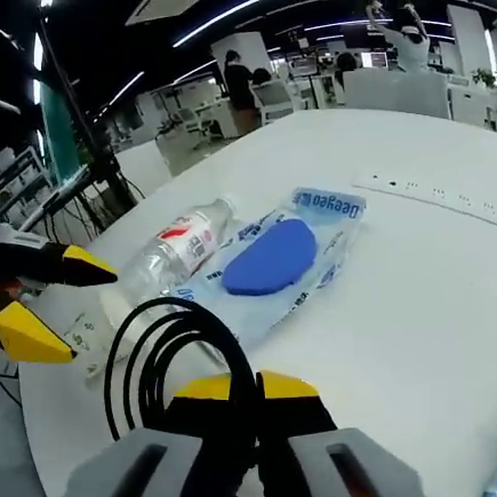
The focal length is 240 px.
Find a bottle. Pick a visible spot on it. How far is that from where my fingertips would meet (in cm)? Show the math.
Where the fingertips would meet: pixel (260, 362), depth ≈ 12.8 cm
Bottle: pixel (186, 243), depth ≈ 24.8 cm
Forward = object depth - fingertip depth = 24.8 - 12.8 = 12.0 cm
Right of the fingertips ≈ -6.8 cm
Down from the fingertips ≈ -7.6 cm
Total distance = √(forward² + right² + down²) = √(12.0² + (-6.8)² + (-7.6)²) = 15.7 cm
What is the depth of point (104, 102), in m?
3.678
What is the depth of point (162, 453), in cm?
4.9
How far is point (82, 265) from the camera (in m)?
0.152
